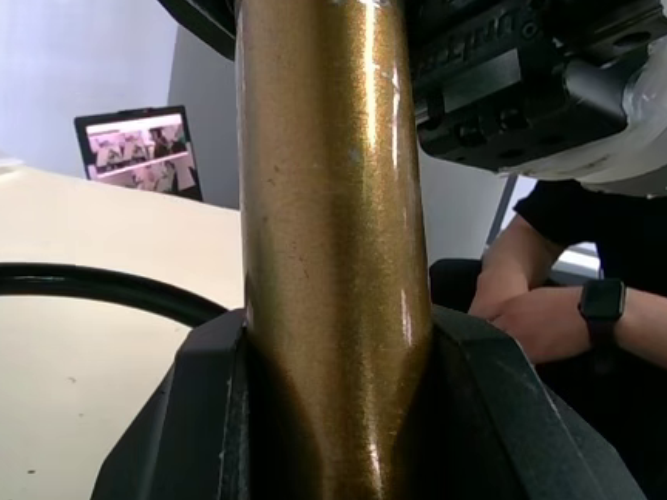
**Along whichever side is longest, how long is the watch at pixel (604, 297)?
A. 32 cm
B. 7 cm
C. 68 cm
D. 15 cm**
B

